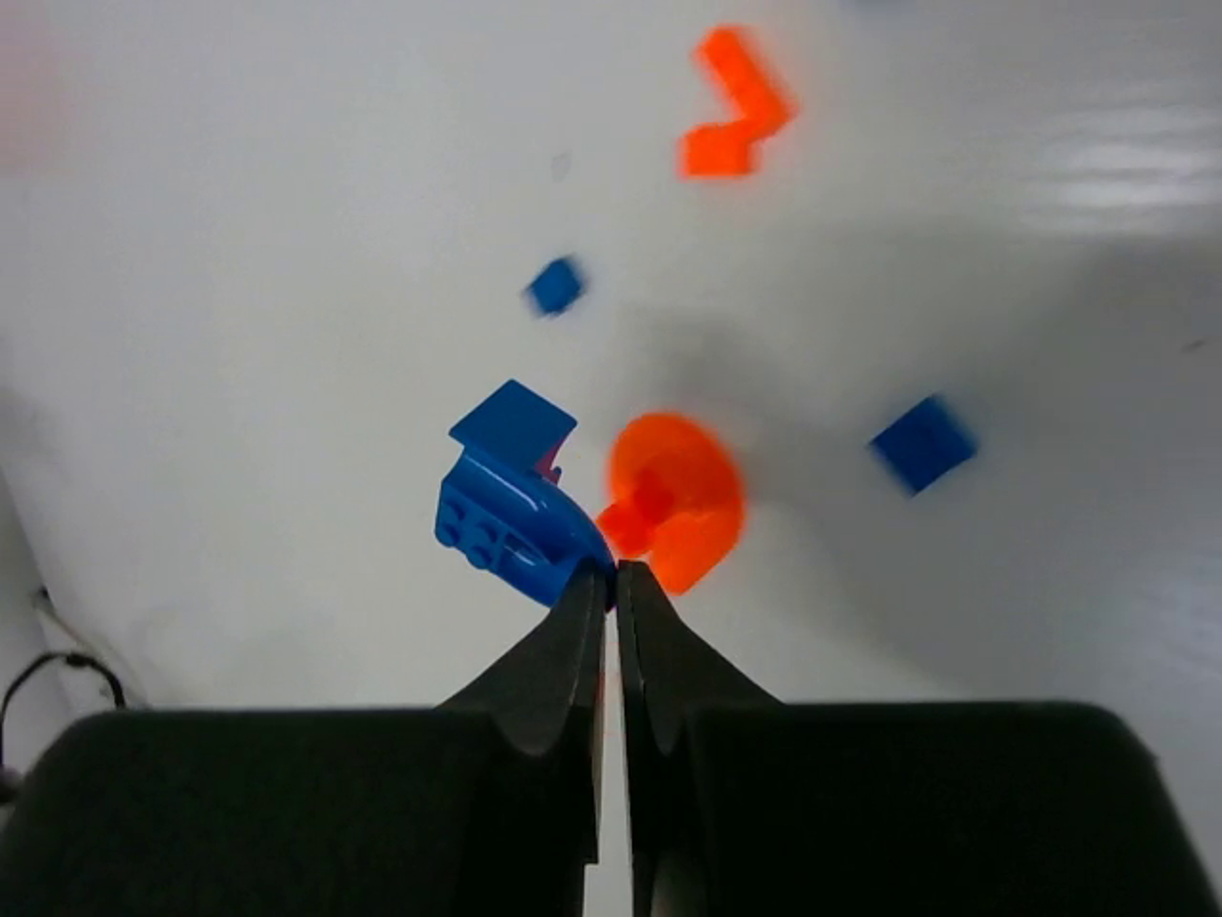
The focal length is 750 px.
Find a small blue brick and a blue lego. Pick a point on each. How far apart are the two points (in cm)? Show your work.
Small blue brick: at (558, 287), depth ≈ 21.0 cm
Blue lego: at (520, 530), depth ≈ 13.8 cm
Gap across the image ≈ 6.2 cm
Depth gap = 21.0 − 13.8 = 7.2 cm
Total distance = √(gap across the image² + depth gap²) = √(6.2² + 7.2²) = 9.5 cm
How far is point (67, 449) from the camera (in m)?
0.60
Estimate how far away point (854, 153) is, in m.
0.15
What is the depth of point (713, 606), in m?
0.22
